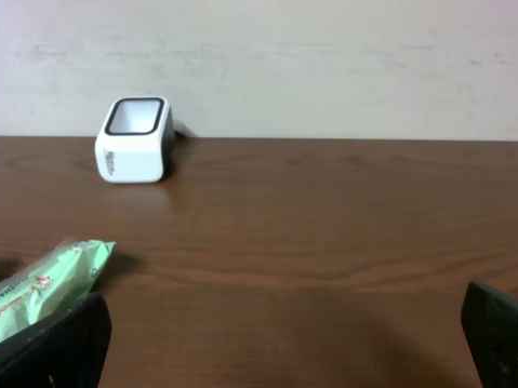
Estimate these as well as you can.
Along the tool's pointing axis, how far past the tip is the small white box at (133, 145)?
About 0.364 m.
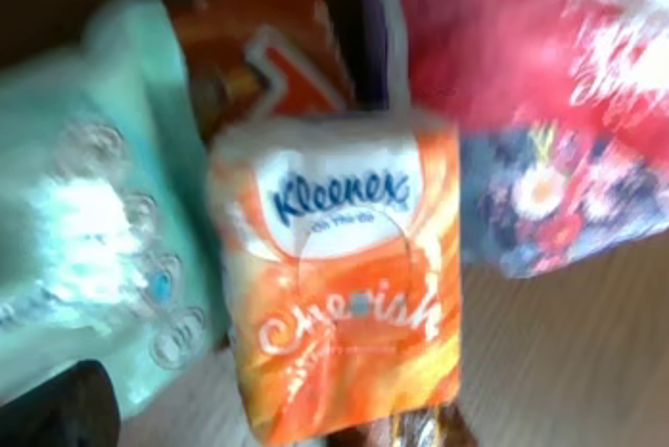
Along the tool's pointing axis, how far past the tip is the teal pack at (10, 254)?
About 0.020 m.
